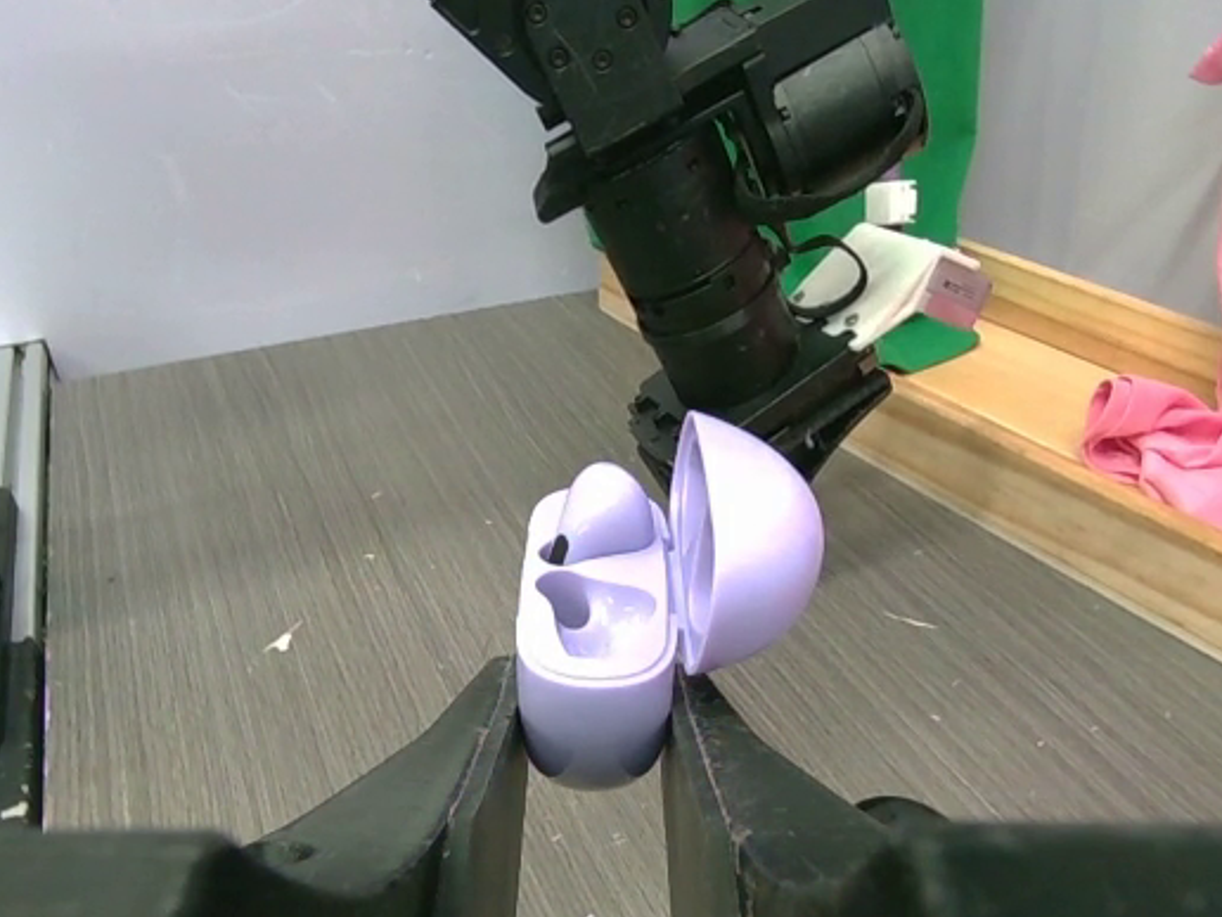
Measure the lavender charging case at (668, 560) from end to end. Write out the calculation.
Physical size ≈ 4.6 cm
Endpoints: (518, 711), (776, 453)
Size in the image = √((776 - 518)² + (711 - 453)²) = 365 px
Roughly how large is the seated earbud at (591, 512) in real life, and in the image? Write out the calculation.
Physical size ≈ 1.3 cm
Endpoints: (559, 519), (650, 501)
Size in the image = √((650 - 559)² + (519 - 501)²) = 93 px
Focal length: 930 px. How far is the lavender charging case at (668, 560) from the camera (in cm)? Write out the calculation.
Depth = focal length × physical size / size in the image = 930 × 4.6 / 365 = 11.7 cm
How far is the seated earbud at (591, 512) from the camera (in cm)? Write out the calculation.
Depth = focal length × physical size / size in the image = 930 × 1.3 / 93 = 13.0 cm
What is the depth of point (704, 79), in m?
0.296
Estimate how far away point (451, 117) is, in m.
0.681
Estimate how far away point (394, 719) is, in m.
0.388
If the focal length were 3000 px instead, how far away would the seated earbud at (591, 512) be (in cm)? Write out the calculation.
Depth = focal length × physical size / size in the image = 3000 × 1.3 / 93 = 41.9 cm
